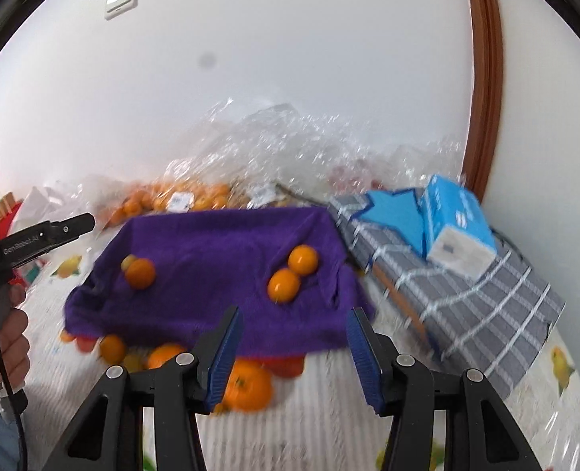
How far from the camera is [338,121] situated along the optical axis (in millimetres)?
439

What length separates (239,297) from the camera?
261mm

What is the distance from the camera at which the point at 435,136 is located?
45.4 centimetres

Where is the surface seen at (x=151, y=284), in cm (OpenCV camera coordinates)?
(-17.8, 6.1, 27.6)

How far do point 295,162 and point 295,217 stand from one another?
0.462ft

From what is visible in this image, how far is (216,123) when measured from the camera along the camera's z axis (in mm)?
440

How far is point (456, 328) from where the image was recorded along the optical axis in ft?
0.57

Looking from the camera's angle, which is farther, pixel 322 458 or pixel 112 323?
pixel 112 323

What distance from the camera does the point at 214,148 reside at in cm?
44.7

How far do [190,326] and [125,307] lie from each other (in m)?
0.13

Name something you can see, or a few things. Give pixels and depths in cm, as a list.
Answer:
- grey checked cloth [469, 298]: 22.4 cm
- small yellowish fruit [128, 261]: 28.7 cm
- purple towel [226, 250]: 33.0 cm
- blue tissue pack [457, 226]: 23.1 cm

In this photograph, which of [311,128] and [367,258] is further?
[311,128]

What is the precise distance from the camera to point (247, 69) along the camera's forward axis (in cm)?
38.8

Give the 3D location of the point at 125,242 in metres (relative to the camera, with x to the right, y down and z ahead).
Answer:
(-0.261, 0.007, 0.328)

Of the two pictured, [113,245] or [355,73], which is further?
[355,73]

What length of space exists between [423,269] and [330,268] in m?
0.11

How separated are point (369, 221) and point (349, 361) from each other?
17.1 cm

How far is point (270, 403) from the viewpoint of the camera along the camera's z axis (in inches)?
6.63
